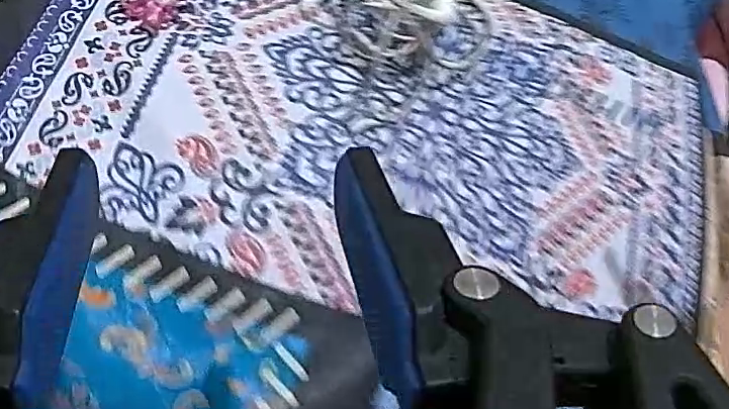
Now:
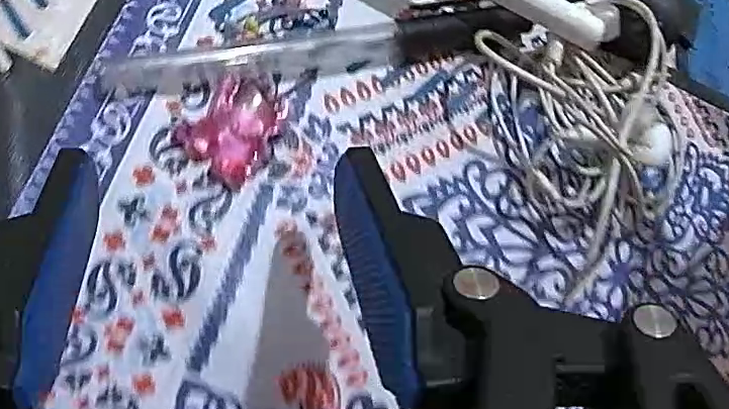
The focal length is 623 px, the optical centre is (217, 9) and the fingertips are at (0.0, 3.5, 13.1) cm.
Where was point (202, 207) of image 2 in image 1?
[134, 44]
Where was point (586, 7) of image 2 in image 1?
out of view
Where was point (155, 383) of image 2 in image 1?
[101, 144]
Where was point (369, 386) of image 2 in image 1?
[237, 157]
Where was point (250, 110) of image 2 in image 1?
out of view
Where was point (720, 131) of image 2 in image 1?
[539, 28]
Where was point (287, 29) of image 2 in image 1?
out of view
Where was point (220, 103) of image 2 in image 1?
out of view
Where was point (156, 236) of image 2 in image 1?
[106, 59]
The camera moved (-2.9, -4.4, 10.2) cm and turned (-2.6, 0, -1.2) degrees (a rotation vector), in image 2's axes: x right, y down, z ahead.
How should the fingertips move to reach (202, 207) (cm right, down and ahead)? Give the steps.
Same point in image 1: (134, 44)
Lens distortion: small
Without the rotation = (134, 44) rotated by (2.6, 0, 1.2) degrees = (134, 14)
Disparity in y = 14 − 207 = -193 px
Pixels from centre = 14 − 9 = 5 px
Depth = (focal length × move down − pixels from centre × move ahead) / disparity = (623 × (-4.4) − 5 × 10.2) / (-193) = (-2741.2 − 51) / (-193) = -2792.2 / (-193) = 14.5 cm
Right of the camera ≈ -0.4 cm
Down from the camera ≈ 4.8 cm
Offset = (right, down, depth) − fingertips = (-0.4, 4.8, 14.5) − (0.0, 3.5, 13.1) = (-0.4, 1.3, 1.4) cm
Between the fingers? maybe
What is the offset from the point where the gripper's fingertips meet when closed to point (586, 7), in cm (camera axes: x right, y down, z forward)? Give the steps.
Same point in image 1: out of view, so can't triangulate
Depth ≈ 16.1 cm
Right of the camera ≈ 10.9 cm
Down from the camera ≈ 0.0 cm
Offset = (right, down, depth) − fingertips = (10.9, 0.0, 16.1) − (0.0, 3.5, 13.1) = (10.9, -3.5, 3.0) cm
Between the fingers? no
